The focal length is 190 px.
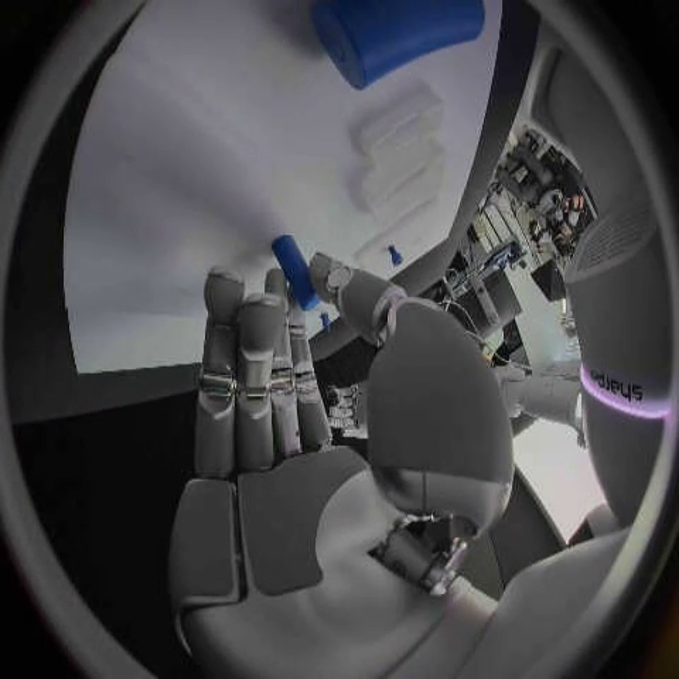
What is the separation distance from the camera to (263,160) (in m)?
0.078

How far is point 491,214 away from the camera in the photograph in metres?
2.022

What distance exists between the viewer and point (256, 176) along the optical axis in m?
0.083

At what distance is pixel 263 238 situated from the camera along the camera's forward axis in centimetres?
12.3

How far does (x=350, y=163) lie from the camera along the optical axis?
0.105 m

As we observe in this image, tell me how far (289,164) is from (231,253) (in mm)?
62

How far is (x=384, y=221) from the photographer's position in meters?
0.177

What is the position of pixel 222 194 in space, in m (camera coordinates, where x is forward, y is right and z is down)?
(0.080, -0.060, -0.061)

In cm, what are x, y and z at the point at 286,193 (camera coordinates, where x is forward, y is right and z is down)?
(10.3, -3.0, -7.3)

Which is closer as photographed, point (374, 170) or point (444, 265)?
point (374, 170)

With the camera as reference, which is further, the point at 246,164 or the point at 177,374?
the point at 177,374

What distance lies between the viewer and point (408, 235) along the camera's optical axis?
21.6cm

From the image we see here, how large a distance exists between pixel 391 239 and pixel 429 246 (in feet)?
0.472

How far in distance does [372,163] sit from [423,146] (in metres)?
0.047

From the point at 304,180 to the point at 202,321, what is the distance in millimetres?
141

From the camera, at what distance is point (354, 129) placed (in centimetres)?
8.5

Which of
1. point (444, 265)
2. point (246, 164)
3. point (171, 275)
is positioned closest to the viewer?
point (246, 164)

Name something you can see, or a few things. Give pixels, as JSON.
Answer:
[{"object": "small blue peg", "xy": [294, 273]}]
